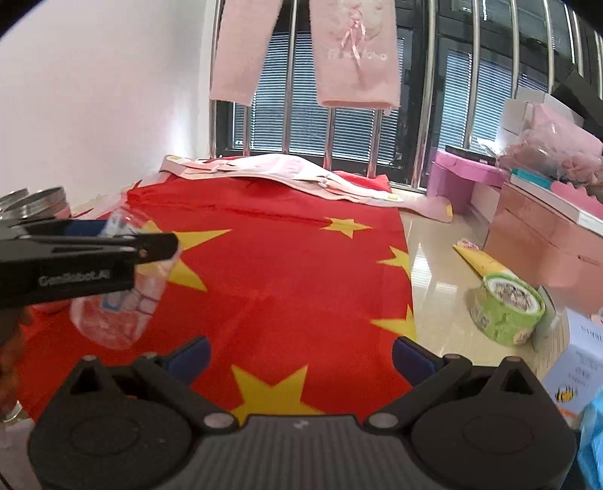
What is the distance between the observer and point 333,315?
24.3 centimetres

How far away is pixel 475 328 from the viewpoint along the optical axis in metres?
0.239

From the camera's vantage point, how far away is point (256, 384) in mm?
175

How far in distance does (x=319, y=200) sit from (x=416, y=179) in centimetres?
38.5

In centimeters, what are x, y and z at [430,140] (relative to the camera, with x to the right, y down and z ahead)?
(37.9, -39.2, 71.0)

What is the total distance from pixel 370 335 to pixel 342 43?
0.678 meters

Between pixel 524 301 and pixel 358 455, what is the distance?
0.902 ft

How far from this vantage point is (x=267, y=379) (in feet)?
0.590

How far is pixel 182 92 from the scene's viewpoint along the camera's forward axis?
777mm

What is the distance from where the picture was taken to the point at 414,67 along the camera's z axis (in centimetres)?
60.8

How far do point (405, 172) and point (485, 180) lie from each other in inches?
14.05

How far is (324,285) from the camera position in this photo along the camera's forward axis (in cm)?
28.4

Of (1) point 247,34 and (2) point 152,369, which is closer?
(2) point 152,369

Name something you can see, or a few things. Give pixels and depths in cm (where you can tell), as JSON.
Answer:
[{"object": "barred window", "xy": [445, 94]}, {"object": "red starred cloth", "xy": [286, 271], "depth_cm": 30.6}]

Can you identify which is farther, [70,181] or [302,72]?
[302,72]

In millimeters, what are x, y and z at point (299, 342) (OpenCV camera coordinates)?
(-3, 54, 213)

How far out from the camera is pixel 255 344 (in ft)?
0.681

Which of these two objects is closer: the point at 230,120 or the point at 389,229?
the point at 389,229
